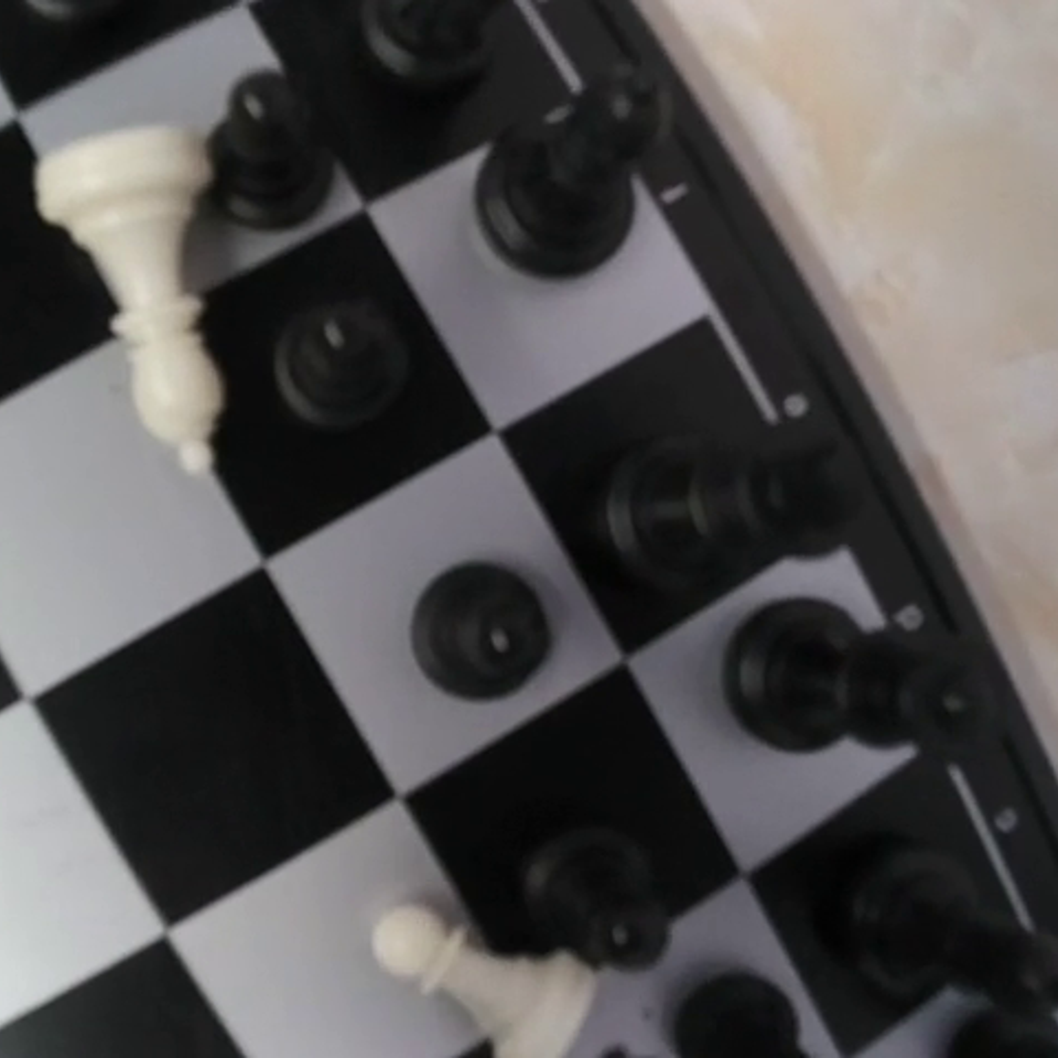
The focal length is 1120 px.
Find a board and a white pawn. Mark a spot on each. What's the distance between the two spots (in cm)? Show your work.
Board: at (95, 759), depth ≈ 12.6 cm
White pawn: at (530, 1003), depth ≈ 12.2 cm
Offset in the image plane ≈ 5.7 cm
Depth offset = 12.6 - 12.2 = 0.4 cm
Total distance = √(offset in the image plane² + depth offset²) = √(5.7² + 0.4²) = 5.7 cm
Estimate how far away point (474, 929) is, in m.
0.129
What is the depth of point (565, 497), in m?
0.134
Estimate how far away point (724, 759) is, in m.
0.135
